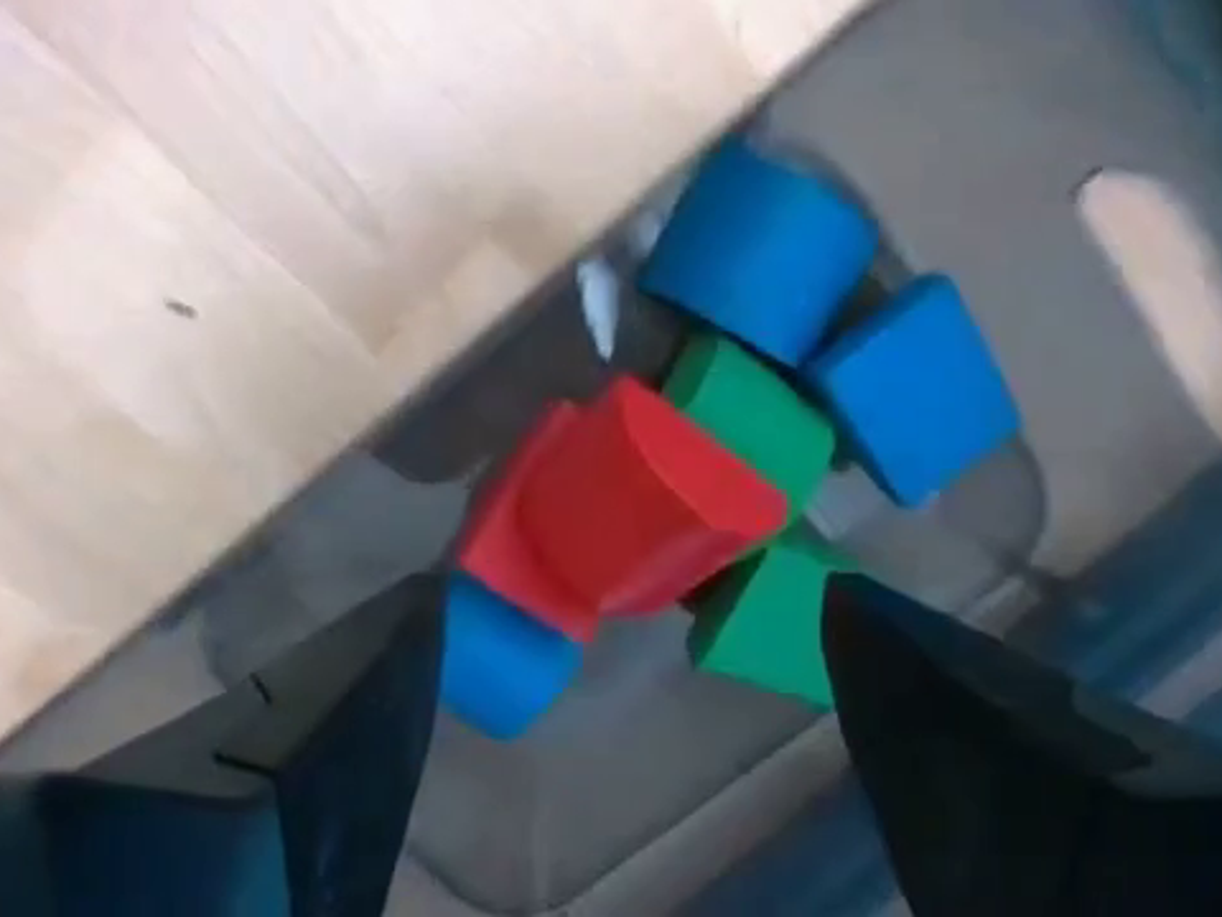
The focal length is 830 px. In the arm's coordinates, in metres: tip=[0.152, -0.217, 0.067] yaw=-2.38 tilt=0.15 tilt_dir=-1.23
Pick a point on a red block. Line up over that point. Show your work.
Red block: pixel (645, 505)
Going straight down, the gripper lands at: (614, 545)
Offset right in the image ≈ 0.005 m
Offset up in the image ≈ 0.008 m
Image right, in the arm's axes = (cos(yaw), sin(yaw)) = (cos(-2.38), sin(-2.38)) = (-0.724, -0.690)
Image up, in the arm's axes = (-sin(yaw), cos(yaw)) = (0.690, -0.724)
Move = offset right × image right + offset up × image up = 0.005 × (-0.724, -0.690) + 0.008 × (0.690, -0.724) = (0.002, -0.009) m
Goal = tip + move = (0.152, -0.217) + (0.002, -0.009) = (0.154, -0.226) m
Length of the move = √(0.002² + (-0.009)²) = 0.009 m
Already lined up (within 0.02 m)? 0.009 < 0.02, so yes
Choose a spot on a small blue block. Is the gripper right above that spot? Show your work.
Small blue block: pixel (905, 380)
Going straight down, the gripper lands at: (614, 545)
Offset right in the image ≈ 0.057 m
Offset up in the image ≈ 0.024 m
Image right, in the arm's axes = (cos(yaw), sin(yaw)) = (cos(-2.38), sin(-2.38)) = (-0.724, -0.690)
Image up, in the arm's axes = (-sin(yaw), cos(yaw)) = (0.690, -0.724)
Move = offset right × image right + offset up × image up = 0.057 × (-0.724, -0.690) + 0.024 × (0.690, -0.724) = (-0.025, -0.057) m
Goal = tip + move = (0.152, -0.217) + (-0.025, -0.057) = (0.127, -0.274) m
Length of the move = √((-0.025)² + (-0.057)²) = 0.062 m
Lined up (within 0.02 m)? 0.062 ≥ 0.02, so no
